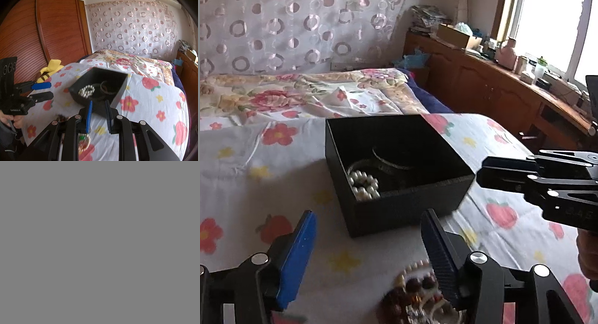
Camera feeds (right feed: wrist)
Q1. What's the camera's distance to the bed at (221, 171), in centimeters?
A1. 21.5

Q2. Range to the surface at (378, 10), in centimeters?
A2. 173.0

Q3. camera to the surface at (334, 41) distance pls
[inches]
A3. 69.8

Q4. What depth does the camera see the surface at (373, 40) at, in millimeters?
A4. 1907

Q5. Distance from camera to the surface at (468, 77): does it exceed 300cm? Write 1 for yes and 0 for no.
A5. 0

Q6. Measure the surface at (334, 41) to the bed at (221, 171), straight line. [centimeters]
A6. 192.9

